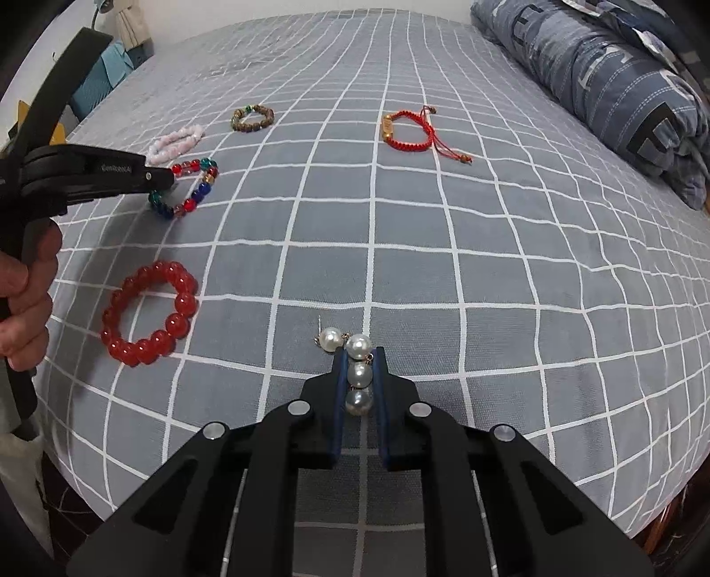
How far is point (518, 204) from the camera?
0.587ft

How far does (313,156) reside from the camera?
0.20 m

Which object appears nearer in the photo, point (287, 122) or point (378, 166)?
point (378, 166)

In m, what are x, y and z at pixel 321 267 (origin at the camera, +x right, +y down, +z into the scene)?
(-0.022, -0.012, 0.149)

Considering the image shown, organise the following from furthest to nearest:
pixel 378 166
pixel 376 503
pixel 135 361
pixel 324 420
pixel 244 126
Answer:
pixel 244 126
pixel 378 166
pixel 135 361
pixel 376 503
pixel 324 420

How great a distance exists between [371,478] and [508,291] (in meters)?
0.12

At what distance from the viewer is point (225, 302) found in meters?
0.14

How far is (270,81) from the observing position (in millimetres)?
321

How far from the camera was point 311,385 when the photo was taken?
84 mm

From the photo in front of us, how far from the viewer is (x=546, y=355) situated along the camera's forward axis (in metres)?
0.12

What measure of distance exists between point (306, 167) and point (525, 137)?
0.794ft

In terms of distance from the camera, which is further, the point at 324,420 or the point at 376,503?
the point at 376,503

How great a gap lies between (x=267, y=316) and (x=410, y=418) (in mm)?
94

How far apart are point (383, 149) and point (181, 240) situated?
0.554ft

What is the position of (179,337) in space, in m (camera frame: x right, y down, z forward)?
(-0.101, 0.027, 0.126)

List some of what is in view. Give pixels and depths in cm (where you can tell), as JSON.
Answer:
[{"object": "pearl earring", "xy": [360, 375], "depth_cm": 11.1}, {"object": "red bead bracelet", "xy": [149, 313]}]

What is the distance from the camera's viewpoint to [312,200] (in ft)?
0.56

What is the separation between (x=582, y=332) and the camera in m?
0.13
